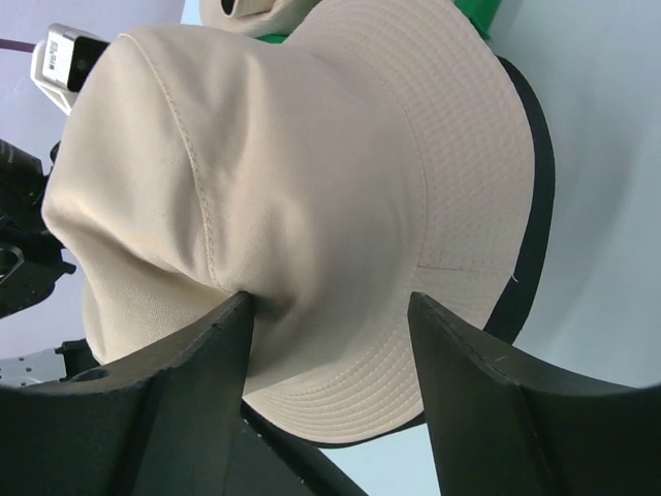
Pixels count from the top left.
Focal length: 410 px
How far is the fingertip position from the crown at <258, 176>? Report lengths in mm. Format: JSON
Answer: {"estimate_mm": 51}
